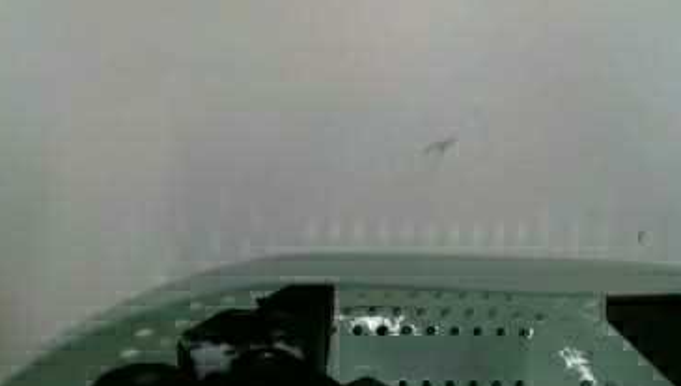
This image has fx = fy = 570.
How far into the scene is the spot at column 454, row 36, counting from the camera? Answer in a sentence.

Along the camera's viewing axis, the spot at column 454, row 36 is 182 millimetres out.

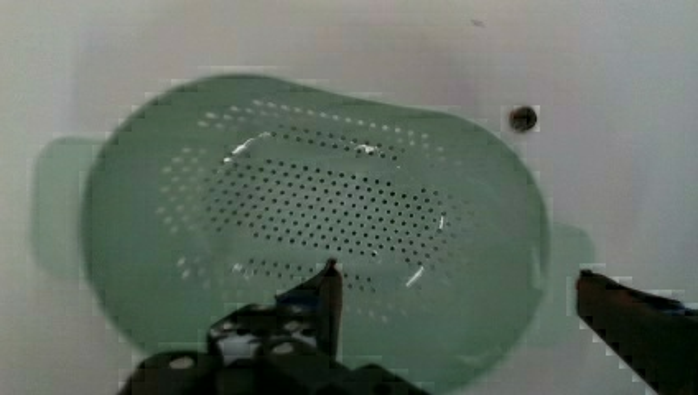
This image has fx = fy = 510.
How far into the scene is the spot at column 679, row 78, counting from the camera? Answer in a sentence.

Along the camera's viewing axis, the spot at column 679, row 78 is 332 millimetres out.

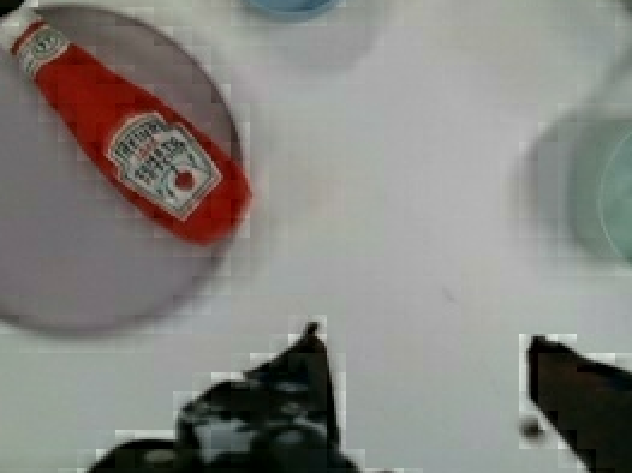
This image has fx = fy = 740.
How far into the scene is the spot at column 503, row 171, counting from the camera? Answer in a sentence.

Along the camera's viewing axis, the spot at column 503, row 171 is 579 millimetres out.

